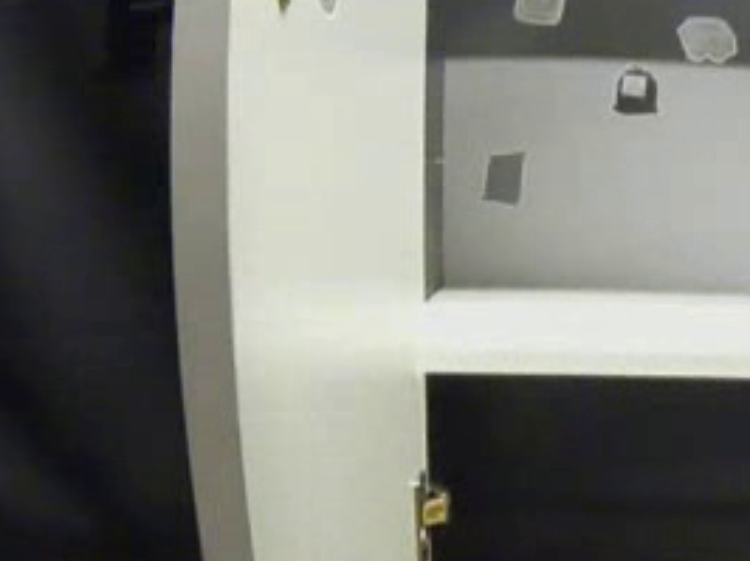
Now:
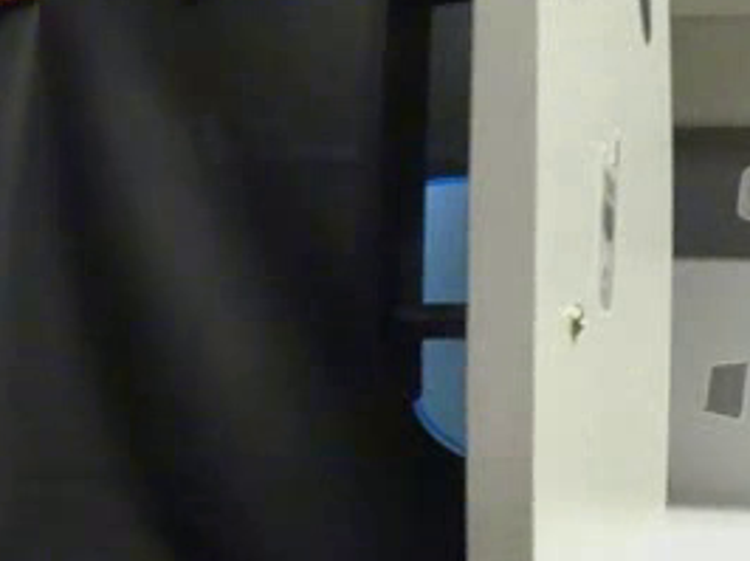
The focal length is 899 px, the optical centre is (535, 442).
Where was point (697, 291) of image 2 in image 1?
[471, 86]
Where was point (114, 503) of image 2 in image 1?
out of view
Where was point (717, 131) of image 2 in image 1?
out of view
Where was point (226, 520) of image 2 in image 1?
[23, 355]
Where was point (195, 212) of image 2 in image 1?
out of view
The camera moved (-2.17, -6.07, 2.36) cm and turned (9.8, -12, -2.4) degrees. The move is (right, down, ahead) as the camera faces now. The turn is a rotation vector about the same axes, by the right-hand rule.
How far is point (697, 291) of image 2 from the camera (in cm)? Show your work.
In image 1: (471, 86)
Lens distortion: too large to triangulate
Depth ≈ 67.6 cm
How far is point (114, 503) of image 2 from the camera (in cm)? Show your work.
In image 1: out of view, so can't triangulate
Depth ≈ 86.6 cm
